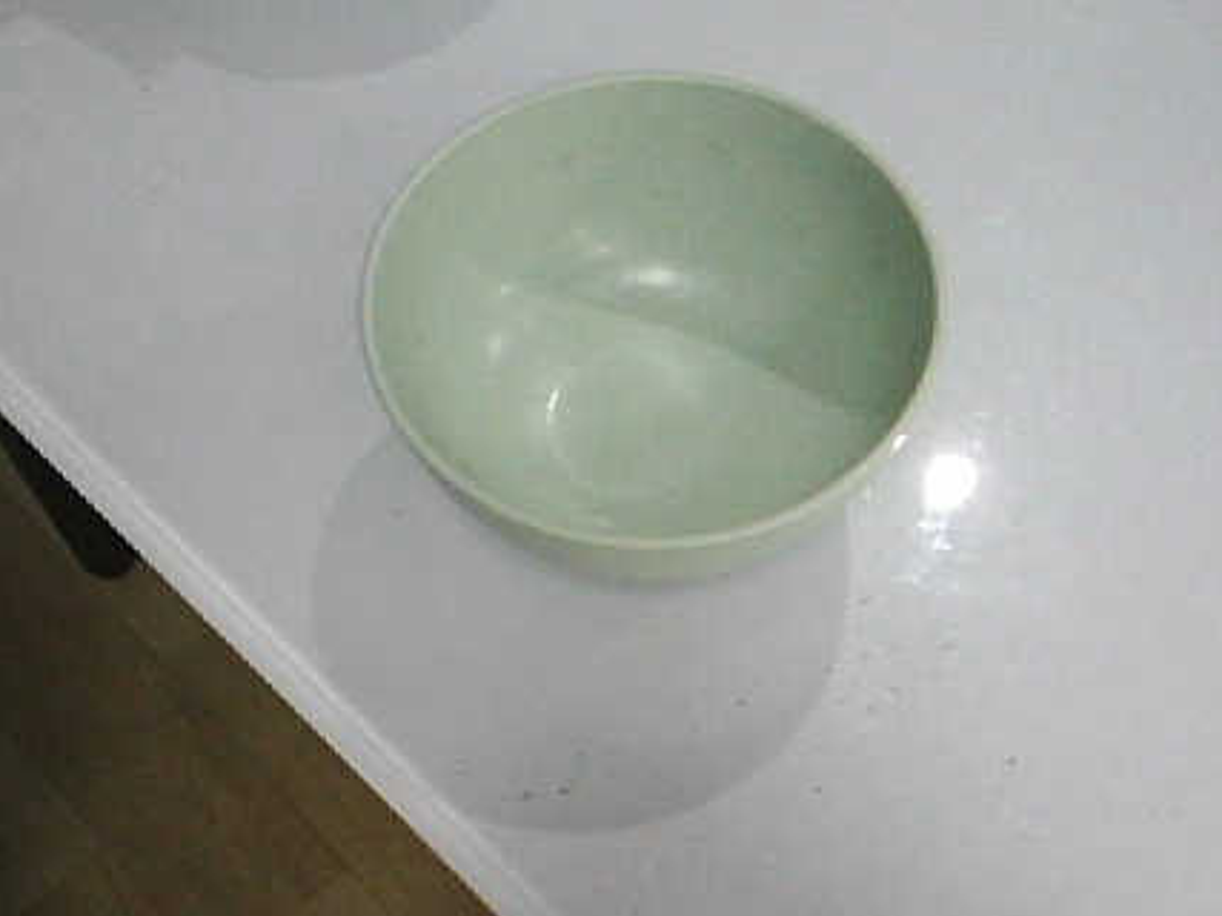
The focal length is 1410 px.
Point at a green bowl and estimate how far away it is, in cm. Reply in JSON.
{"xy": [653, 287], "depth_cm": 37.4}
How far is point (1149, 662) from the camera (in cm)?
35.0
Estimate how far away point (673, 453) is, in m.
0.365
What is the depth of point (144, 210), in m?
0.409
